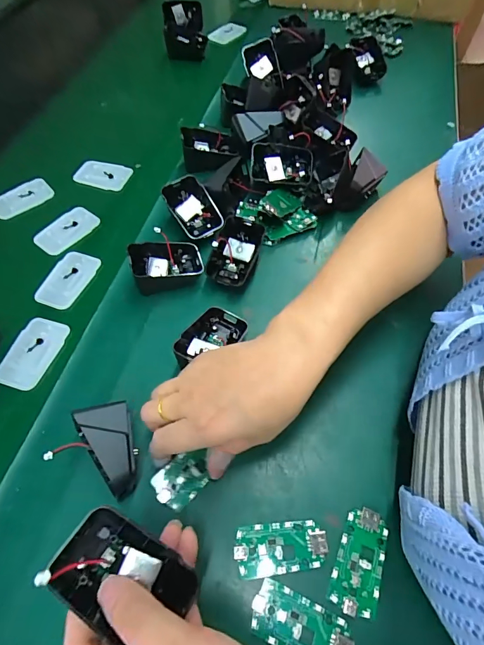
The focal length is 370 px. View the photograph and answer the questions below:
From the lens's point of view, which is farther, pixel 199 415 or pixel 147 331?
pixel 147 331

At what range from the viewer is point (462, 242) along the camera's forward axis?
276 mm

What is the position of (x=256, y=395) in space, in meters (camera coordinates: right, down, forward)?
(0.009, 0.046, 0.232)

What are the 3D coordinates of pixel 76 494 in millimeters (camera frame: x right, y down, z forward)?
(-124, 130, 278)

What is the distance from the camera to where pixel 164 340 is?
360 millimetres

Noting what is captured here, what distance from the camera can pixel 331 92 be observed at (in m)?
0.52

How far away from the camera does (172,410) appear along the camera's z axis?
0.25m

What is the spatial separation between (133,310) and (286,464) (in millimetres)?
203

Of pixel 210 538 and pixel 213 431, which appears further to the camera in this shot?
pixel 210 538

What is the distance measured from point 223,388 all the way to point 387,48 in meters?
0.67

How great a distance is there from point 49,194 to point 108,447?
0.35 meters

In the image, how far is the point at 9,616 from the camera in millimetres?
247

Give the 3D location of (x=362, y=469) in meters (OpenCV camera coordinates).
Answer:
(0.094, 0.115, 0.287)

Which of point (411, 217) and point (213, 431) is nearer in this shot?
point (213, 431)

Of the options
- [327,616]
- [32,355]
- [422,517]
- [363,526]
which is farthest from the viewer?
[32,355]

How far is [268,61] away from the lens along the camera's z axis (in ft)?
1.70

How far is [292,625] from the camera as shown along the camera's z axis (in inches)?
9.26

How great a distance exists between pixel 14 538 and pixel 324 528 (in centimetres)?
22.4

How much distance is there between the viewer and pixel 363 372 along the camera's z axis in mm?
328

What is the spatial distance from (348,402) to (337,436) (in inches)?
1.24

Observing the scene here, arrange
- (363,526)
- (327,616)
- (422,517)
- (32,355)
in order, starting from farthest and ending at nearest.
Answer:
1. (32,355)
2. (363,526)
3. (327,616)
4. (422,517)

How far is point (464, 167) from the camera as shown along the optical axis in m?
0.26

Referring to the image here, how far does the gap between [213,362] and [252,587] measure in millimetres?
152
